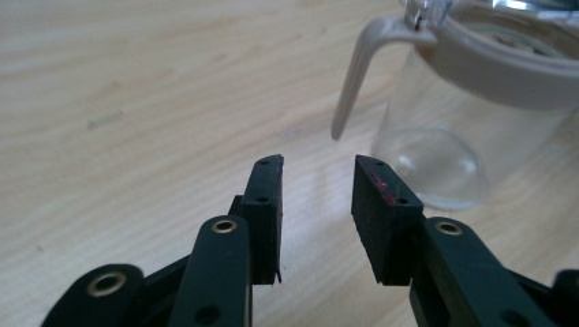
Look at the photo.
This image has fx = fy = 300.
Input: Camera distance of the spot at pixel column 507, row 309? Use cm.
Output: About 5.0 centimeters from the camera.
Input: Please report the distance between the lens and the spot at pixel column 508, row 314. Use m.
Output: Roughly 0.050 meters from the viewpoint.
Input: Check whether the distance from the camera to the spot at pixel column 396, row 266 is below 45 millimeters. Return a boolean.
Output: false
